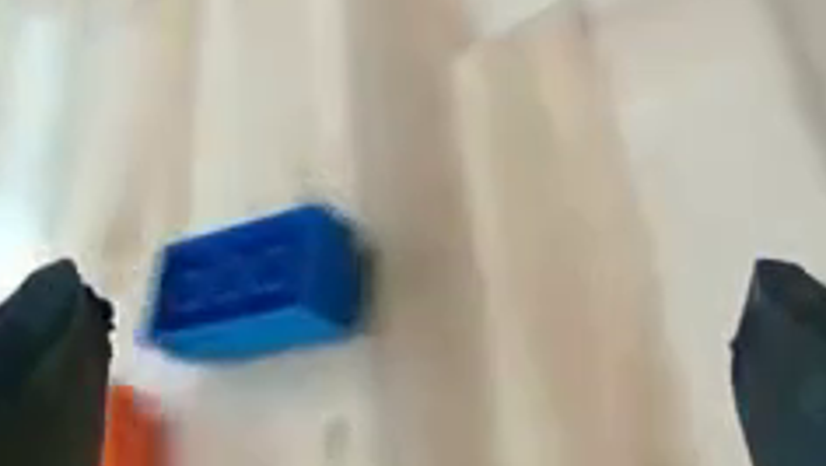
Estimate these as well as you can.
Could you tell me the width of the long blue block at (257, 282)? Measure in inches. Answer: 1.5 in
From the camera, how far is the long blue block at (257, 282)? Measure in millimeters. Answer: 314 mm
